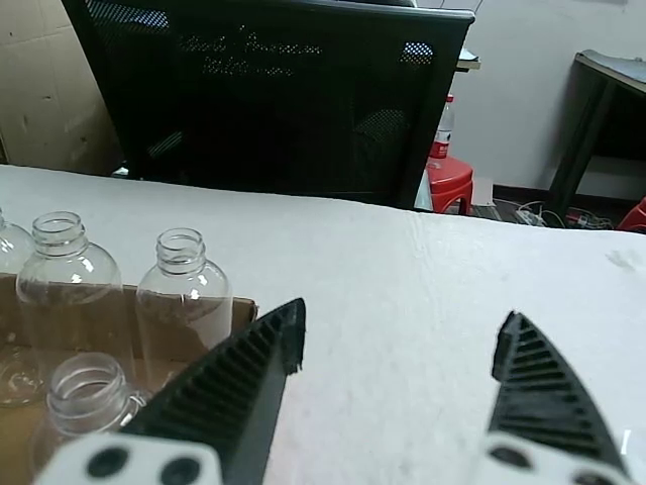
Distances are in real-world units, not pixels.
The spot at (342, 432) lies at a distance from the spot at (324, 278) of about 13.7 cm.
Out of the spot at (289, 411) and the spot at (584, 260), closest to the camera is the spot at (289, 411).
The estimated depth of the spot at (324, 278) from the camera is 36.1 cm.
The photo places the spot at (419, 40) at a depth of 47.0 cm.
